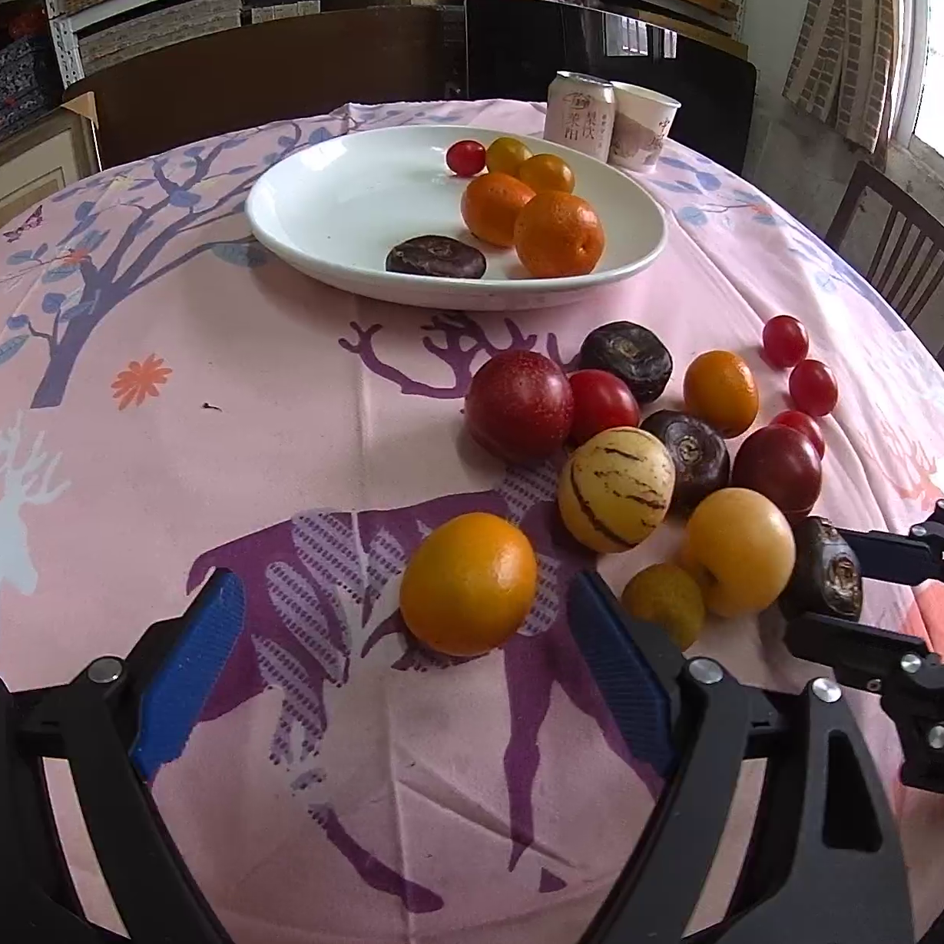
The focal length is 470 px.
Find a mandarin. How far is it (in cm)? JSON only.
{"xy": [468, 583], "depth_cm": 11.3}
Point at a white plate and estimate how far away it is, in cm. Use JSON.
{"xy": [333, 200], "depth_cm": 28.6}
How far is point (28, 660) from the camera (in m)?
0.120
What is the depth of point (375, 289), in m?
0.194
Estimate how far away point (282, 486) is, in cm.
16.6
